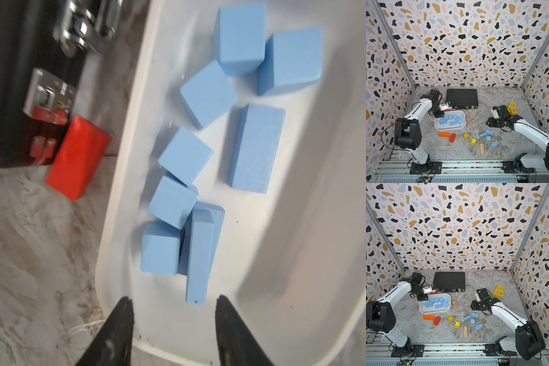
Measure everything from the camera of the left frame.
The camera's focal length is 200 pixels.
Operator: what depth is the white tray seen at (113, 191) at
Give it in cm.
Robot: 11.7 cm
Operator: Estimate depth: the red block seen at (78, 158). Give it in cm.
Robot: 16.6 cm
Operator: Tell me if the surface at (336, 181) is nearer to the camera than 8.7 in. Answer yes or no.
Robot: yes
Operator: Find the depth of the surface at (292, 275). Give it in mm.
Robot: 183 mm
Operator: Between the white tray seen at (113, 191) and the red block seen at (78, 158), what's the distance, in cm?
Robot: 7.1 cm
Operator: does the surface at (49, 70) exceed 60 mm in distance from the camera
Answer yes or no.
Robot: yes
